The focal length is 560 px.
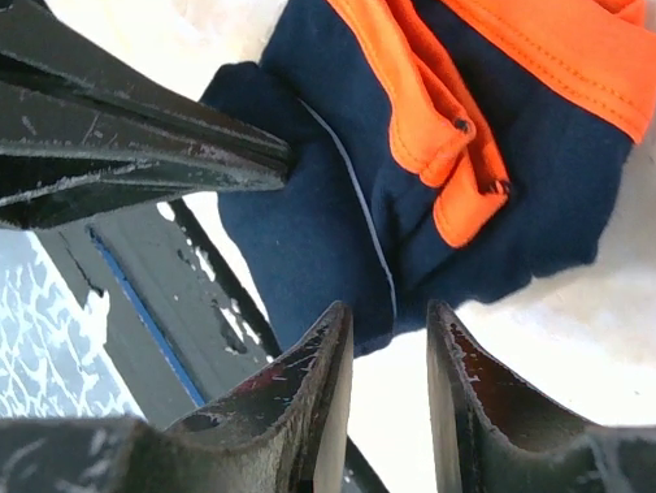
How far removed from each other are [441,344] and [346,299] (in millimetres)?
51

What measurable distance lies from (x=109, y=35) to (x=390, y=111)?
176mm

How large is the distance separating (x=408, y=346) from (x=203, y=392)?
13.3 centimetres

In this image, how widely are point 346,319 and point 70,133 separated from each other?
0.245 ft

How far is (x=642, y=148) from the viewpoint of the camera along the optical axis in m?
0.125

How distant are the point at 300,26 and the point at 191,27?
0.081m

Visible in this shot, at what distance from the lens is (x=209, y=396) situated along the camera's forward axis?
11.09 inches

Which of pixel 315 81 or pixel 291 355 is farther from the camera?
pixel 315 81

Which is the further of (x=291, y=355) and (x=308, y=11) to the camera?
(x=308, y=11)

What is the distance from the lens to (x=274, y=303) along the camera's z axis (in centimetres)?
18.4

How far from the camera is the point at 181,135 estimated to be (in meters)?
0.149

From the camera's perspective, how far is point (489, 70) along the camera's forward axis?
0.127 metres

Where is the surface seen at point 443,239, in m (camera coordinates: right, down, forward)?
(0.030, -0.002, 0.143)

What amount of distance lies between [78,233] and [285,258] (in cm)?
18.3

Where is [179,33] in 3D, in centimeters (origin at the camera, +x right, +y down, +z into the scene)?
(-5.7, -8.4, 22.8)

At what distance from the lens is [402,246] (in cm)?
15.5

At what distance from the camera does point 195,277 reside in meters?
0.264

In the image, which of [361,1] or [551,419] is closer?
[551,419]

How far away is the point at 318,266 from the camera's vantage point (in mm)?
166

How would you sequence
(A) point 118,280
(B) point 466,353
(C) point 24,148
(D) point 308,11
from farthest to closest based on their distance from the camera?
1. (A) point 118,280
2. (D) point 308,11
3. (C) point 24,148
4. (B) point 466,353

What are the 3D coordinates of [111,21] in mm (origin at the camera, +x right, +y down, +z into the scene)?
(-94, -99, 257)

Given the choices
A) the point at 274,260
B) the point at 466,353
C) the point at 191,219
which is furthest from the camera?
the point at 191,219

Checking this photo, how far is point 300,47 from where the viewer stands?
0.528 feet
